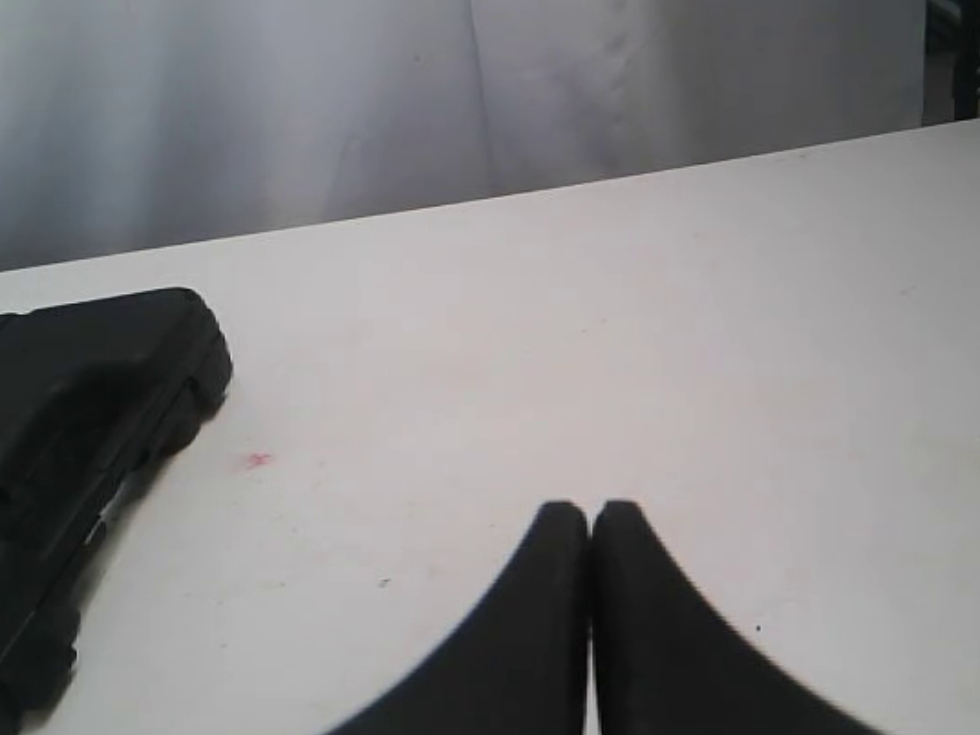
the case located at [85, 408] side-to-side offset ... left: 24.1 centimeters
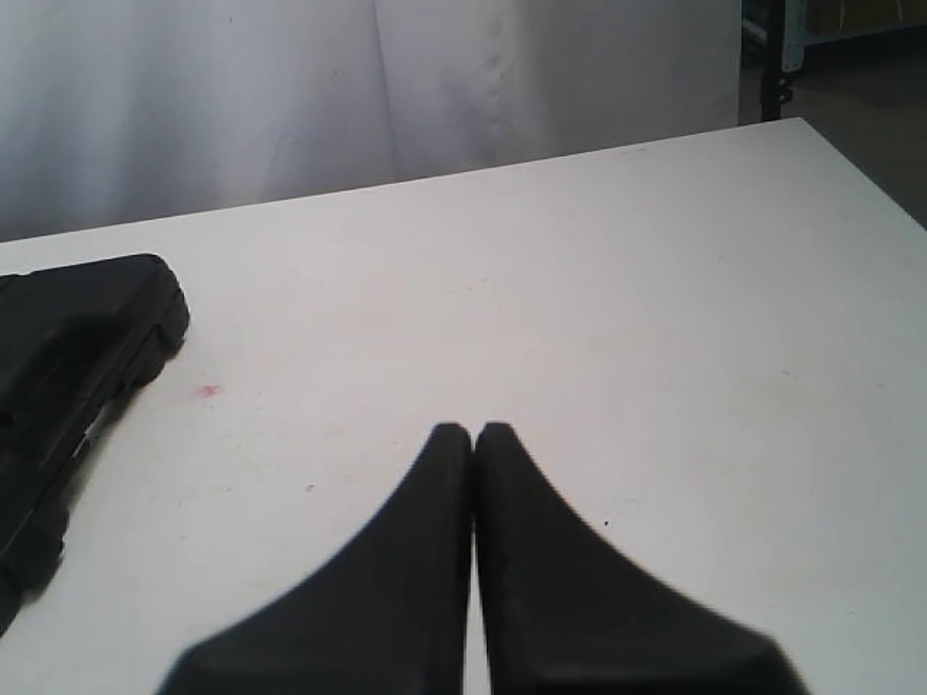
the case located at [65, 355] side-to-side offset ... left: 24.3 centimeters
